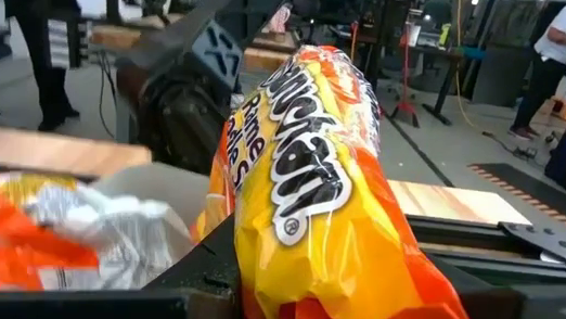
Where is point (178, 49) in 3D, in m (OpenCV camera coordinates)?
(-0.066, -0.069, 0.222)

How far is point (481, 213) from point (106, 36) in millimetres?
1236

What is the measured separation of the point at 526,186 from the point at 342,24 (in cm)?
218.4

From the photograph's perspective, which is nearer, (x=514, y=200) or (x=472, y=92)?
(x=514, y=200)

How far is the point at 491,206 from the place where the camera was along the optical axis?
0.446 m

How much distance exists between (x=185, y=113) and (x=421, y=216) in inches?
10.06

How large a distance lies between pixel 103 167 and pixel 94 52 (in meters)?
1.145

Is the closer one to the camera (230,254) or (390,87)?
(230,254)

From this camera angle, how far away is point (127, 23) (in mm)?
1306

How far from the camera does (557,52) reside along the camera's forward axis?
11.375ft

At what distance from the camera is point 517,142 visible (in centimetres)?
344.8

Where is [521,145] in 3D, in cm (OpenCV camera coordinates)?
(220.3, -12.5, 338.9)

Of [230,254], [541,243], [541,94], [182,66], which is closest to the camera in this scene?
[230,254]

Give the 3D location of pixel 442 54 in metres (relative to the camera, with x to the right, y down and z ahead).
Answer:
(1.569, -1.029, 3.582)

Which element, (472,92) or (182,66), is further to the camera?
(472,92)

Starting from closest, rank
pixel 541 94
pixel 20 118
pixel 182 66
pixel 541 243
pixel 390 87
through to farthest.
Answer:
pixel 182 66 < pixel 541 243 < pixel 20 118 < pixel 541 94 < pixel 390 87

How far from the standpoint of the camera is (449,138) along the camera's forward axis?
11.080 ft

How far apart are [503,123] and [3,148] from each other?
179.56 inches

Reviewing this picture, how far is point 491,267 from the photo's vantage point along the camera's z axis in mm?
309

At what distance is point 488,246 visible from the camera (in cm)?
34.4

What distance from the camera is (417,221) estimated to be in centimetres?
35.5

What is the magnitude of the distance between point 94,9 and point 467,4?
397.3 cm

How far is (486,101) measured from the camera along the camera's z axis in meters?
4.432
